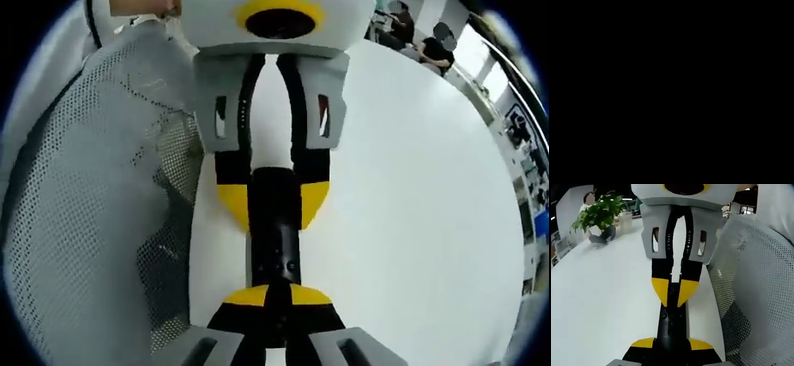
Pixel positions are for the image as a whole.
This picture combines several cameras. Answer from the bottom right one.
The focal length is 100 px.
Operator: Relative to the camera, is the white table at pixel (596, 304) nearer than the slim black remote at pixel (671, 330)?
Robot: No
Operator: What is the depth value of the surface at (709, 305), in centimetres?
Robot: Around 15.9 cm
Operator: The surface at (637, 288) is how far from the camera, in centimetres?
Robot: Around 19.2 cm
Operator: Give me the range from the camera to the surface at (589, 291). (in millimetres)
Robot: Around 186 mm
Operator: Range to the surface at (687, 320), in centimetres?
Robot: Around 13.8 cm
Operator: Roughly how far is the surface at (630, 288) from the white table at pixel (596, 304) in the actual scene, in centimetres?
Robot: Around 8.3 cm
